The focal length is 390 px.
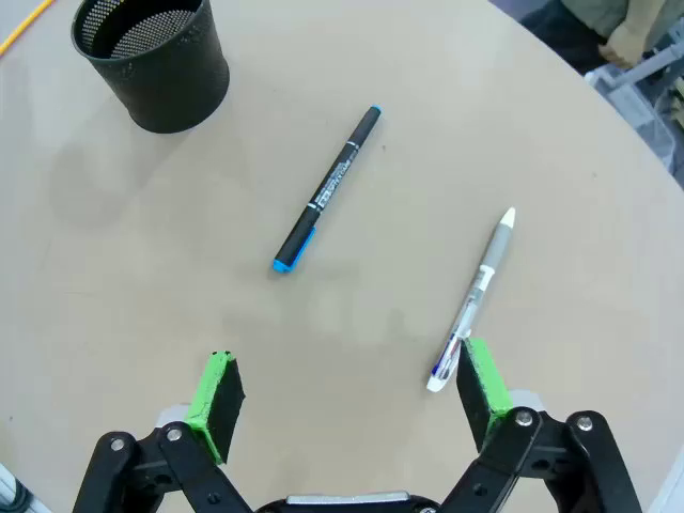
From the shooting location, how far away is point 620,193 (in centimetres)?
29.6

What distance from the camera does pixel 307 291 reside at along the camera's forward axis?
0.25 m

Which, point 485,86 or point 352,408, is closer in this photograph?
point 352,408

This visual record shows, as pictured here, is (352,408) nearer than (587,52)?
Yes

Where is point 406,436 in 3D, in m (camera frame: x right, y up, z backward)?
(0.044, -0.119, -0.249)

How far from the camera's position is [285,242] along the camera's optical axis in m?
0.24

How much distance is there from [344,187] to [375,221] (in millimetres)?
31

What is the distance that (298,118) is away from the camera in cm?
25.9

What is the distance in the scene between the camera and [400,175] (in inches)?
10.44

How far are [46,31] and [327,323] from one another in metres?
0.37

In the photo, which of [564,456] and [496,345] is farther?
[496,345]

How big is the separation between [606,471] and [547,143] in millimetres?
291

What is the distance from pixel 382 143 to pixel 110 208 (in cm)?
19.7

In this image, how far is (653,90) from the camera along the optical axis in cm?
127.6

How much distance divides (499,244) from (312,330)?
147mm

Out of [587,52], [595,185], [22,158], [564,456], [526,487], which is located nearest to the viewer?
[564,456]

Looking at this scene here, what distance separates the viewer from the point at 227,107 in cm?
25.3

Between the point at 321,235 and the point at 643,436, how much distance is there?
37.4 centimetres

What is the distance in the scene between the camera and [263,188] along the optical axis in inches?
9.89

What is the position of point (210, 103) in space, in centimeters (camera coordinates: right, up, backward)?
(-9.0, 11.0, -23.8)

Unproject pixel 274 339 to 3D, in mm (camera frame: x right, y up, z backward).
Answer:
(-44, -47, -243)

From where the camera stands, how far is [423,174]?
0.27 metres

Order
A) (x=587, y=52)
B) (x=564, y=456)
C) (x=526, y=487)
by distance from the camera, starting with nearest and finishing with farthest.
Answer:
(x=564, y=456), (x=526, y=487), (x=587, y=52)
